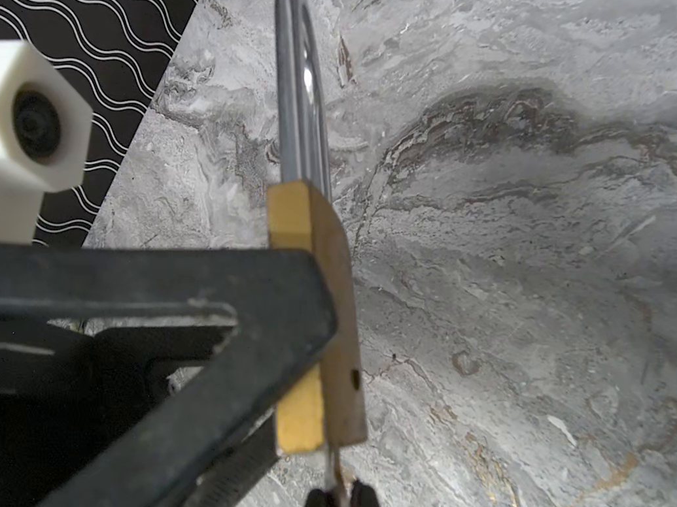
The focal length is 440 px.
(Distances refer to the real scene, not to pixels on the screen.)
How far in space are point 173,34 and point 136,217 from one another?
0.279 metres

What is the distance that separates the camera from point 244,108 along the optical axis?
41.4cm

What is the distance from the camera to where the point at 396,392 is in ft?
0.791

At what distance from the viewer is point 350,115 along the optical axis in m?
0.330

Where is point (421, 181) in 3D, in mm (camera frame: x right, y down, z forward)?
(51, -42, 275)

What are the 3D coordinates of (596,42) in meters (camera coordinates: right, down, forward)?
(0.140, -0.107, 0.240)

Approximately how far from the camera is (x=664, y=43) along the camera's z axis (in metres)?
0.220

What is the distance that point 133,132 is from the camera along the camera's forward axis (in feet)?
1.945

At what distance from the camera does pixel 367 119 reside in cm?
32.0

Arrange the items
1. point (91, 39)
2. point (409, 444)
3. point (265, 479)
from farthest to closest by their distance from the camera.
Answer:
point (91, 39), point (265, 479), point (409, 444)

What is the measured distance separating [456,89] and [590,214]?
0.379 feet

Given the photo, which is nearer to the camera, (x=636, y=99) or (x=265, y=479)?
(x=636, y=99)

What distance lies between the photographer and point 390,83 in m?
0.317

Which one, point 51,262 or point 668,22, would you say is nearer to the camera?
point 51,262

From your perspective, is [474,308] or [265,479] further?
[265,479]

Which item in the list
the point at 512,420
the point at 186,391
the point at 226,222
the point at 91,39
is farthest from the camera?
the point at 91,39

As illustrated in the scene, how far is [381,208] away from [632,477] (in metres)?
0.182

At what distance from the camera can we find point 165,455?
2.44 inches

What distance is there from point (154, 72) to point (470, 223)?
1.703 feet

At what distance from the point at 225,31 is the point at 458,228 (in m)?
0.366

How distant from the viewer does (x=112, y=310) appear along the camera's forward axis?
69 millimetres

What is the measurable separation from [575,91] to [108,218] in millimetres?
473

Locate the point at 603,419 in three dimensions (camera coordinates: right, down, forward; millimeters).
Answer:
(113, 67, 186)
